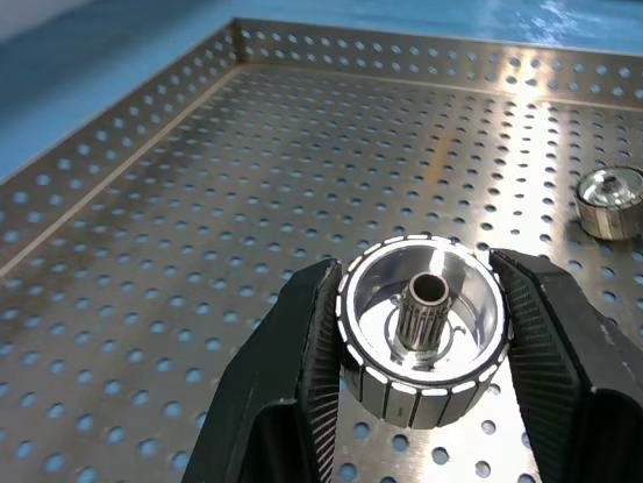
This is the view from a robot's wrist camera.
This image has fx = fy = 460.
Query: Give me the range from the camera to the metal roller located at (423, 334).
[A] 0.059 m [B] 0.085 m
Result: B
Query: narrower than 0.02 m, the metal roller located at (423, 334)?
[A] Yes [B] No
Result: B
